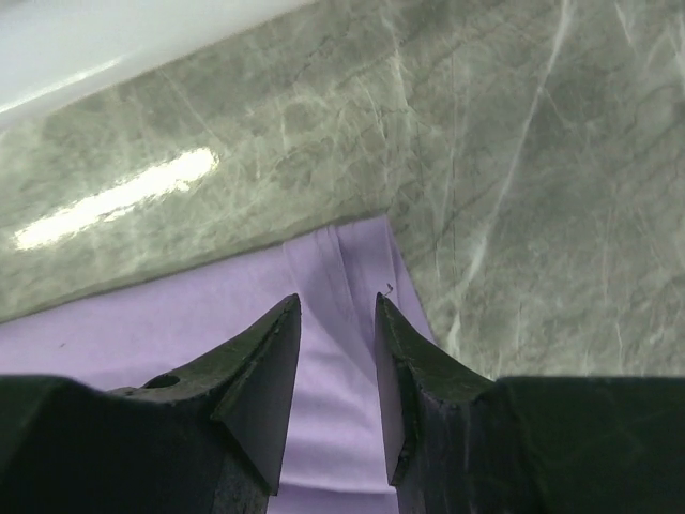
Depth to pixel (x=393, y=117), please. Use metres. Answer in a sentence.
It's roughly 0.16m from the lens.
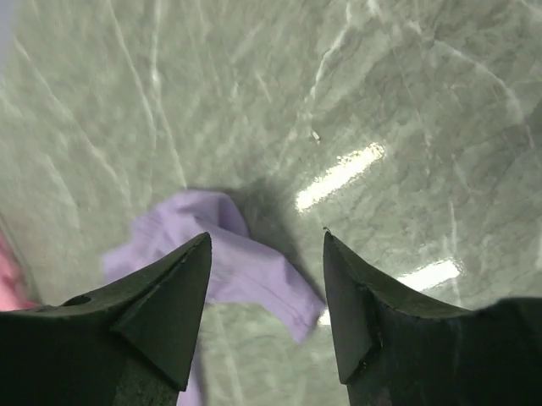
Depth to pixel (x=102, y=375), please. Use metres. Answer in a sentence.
It's roughly 0.06m from the lens.
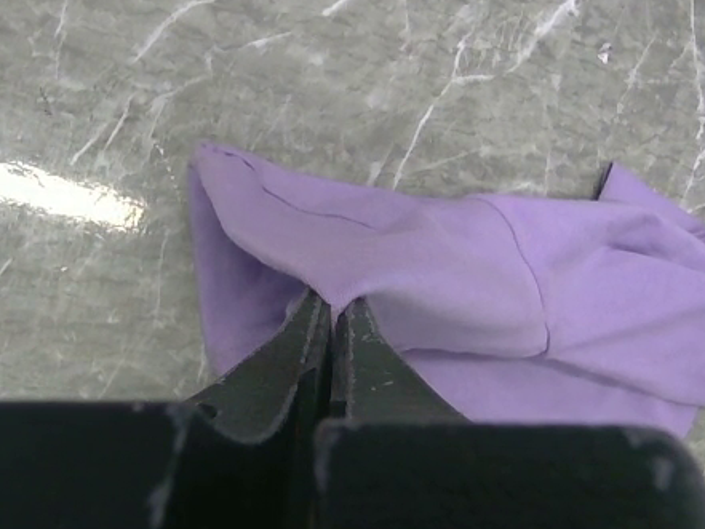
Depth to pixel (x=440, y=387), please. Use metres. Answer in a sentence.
It's roughly 0.33m from the lens.
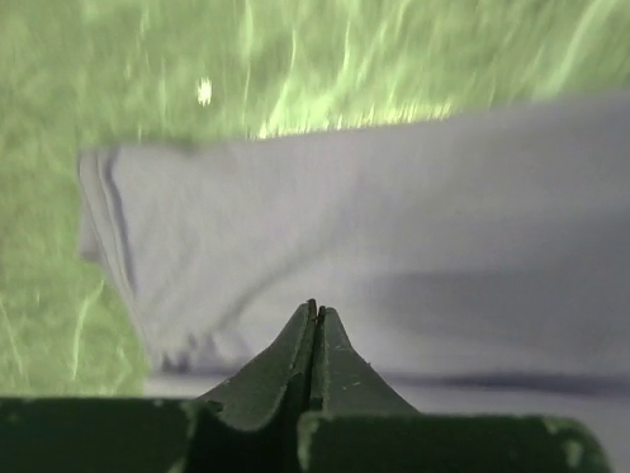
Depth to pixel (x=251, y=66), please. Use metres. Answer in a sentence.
It's roughly 0.19m from the lens.
